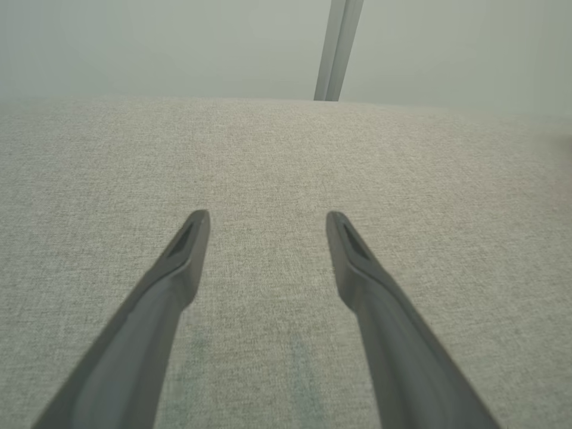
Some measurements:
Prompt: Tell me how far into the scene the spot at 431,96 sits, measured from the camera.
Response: about 0.788 meters

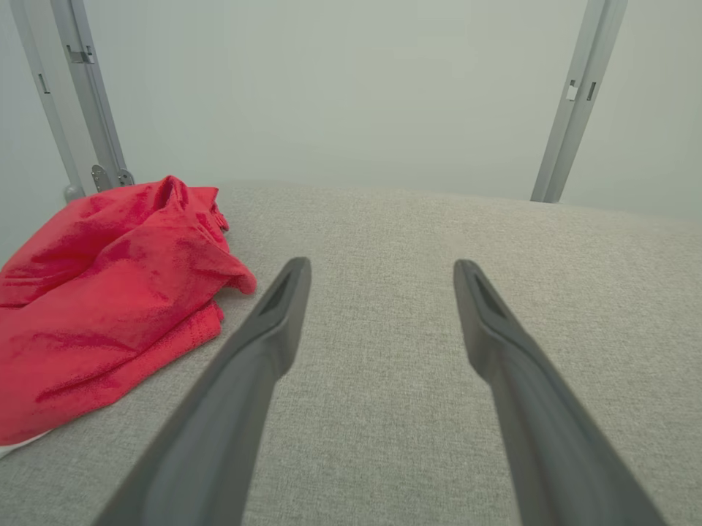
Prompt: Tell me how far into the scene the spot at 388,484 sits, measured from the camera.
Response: about 0.186 meters

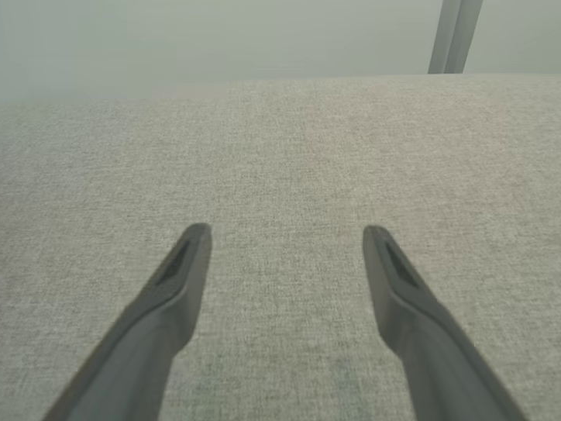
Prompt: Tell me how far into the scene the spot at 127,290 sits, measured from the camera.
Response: about 0.162 meters

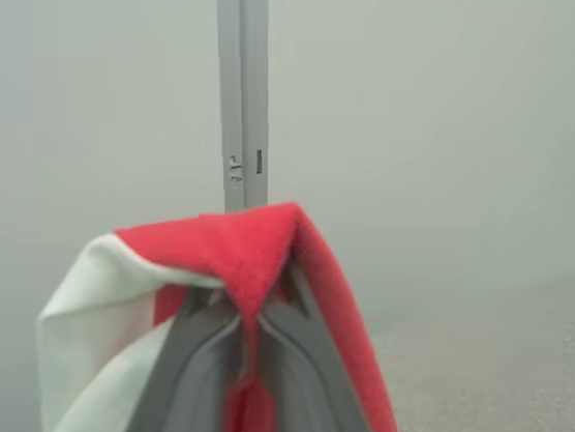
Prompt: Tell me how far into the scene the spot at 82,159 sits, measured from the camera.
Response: about 0.590 meters

